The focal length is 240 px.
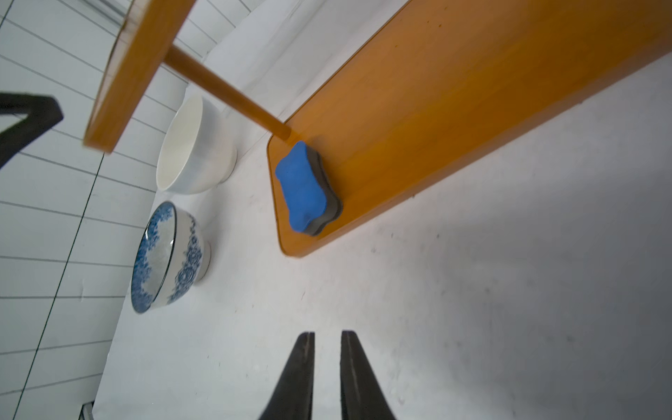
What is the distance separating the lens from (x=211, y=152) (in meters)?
0.265

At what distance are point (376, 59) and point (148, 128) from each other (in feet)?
1.916

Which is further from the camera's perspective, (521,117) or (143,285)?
(143,285)

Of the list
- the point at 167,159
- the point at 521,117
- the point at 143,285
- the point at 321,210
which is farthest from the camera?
the point at 167,159

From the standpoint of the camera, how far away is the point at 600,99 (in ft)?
0.372

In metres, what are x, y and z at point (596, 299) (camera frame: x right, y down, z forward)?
(0.106, 0.034, 0.101)

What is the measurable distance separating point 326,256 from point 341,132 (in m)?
0.098

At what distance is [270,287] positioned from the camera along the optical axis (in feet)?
0.709

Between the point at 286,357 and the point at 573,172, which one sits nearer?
the point at 573,172

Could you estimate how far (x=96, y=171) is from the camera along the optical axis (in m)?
0.463

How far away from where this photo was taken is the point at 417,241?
14.9cm

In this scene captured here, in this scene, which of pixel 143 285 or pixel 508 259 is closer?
pixel 508 259

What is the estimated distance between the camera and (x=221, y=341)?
240 millimetres

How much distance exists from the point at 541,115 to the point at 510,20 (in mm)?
59

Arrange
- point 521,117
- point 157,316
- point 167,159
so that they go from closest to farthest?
point 521,117 → point 167,159 → point 157,316

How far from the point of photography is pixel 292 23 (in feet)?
1.058

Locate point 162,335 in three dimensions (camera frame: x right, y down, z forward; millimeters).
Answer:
(-246, 165, 322)

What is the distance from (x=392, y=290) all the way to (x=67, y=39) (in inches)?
28.21

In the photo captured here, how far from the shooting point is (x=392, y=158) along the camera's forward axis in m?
0.165

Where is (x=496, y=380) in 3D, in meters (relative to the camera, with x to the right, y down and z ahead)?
(0.074, 0.073, 0.111)

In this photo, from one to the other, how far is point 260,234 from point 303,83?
0.544 ft

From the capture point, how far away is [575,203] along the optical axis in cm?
11.1

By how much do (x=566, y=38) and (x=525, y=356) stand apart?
142mm
